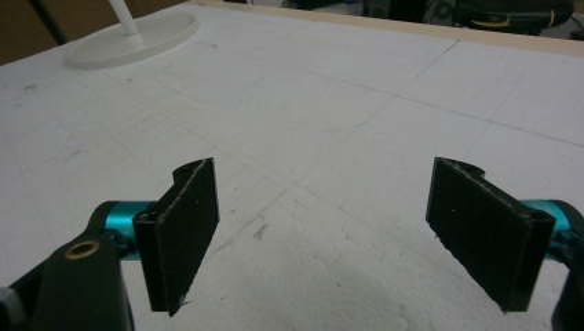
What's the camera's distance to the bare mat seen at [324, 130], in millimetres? ~230mm
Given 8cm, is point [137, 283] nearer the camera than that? no
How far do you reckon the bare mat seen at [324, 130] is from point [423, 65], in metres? ~0.131m
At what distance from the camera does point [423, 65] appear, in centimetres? ~28.2cm
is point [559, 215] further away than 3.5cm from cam yes
